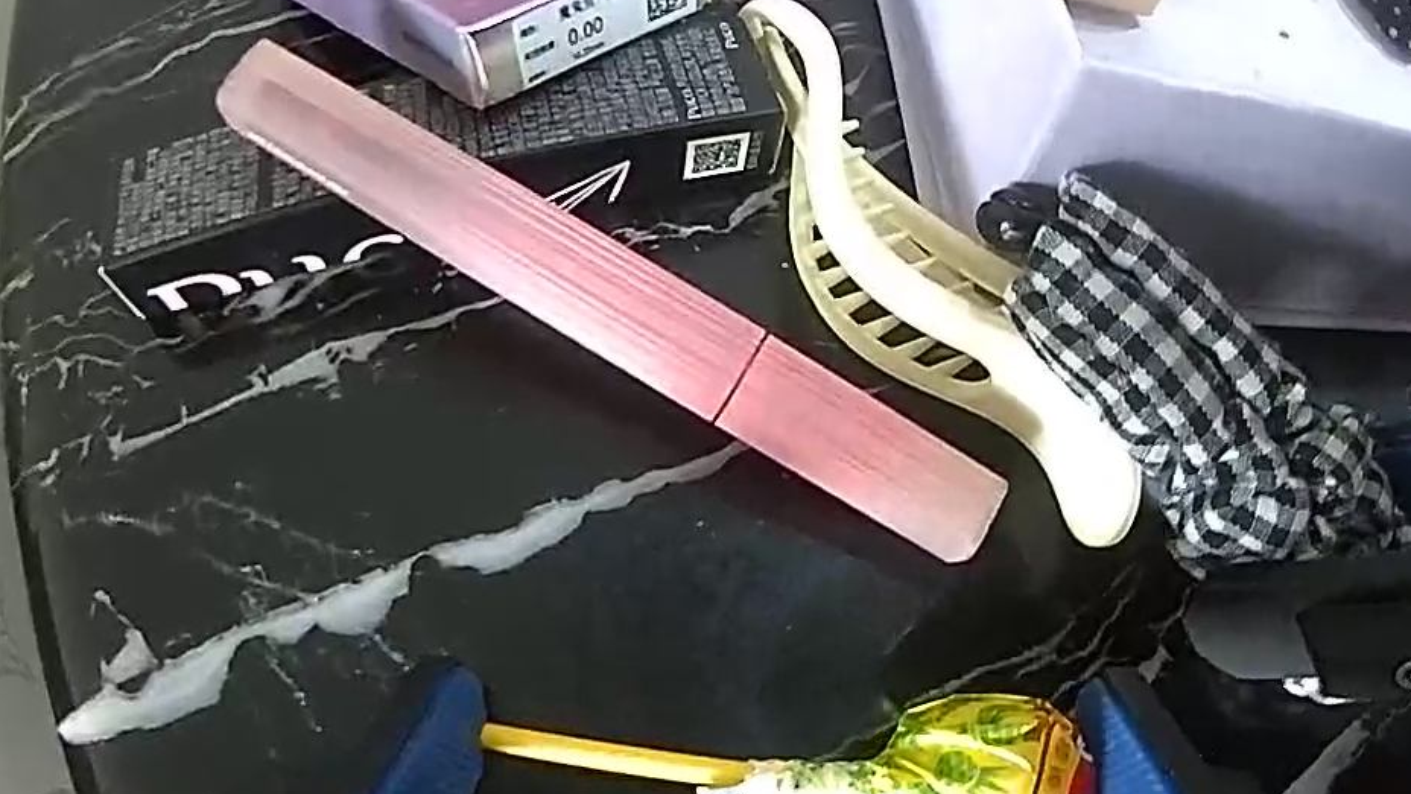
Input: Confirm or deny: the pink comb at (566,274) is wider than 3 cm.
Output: nope
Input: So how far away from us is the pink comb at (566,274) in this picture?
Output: ~5 in
